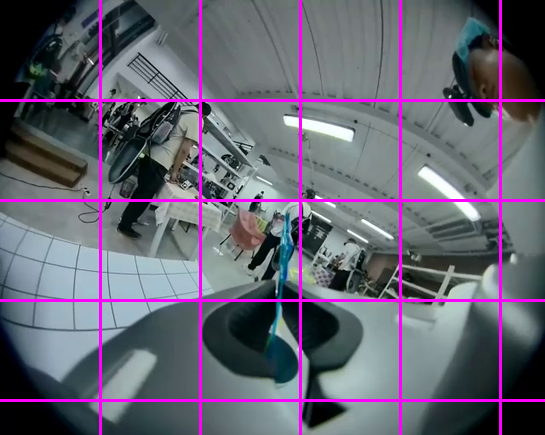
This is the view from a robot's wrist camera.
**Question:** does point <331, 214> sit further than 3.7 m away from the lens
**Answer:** Yep

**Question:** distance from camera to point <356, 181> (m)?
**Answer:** 2.85 m

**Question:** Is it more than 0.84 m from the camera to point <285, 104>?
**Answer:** Yep

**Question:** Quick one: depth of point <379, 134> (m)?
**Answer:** 1.39 m

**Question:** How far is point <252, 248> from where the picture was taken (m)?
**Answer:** 2.31 m

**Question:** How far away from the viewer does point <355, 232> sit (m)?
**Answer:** 4.36 m

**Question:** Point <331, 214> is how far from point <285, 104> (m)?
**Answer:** 3.87 m

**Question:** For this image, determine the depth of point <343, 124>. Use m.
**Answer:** 1.63 m

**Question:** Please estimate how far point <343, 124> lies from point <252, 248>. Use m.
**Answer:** 2.63 m

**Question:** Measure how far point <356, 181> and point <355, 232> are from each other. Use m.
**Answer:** 2.34 m

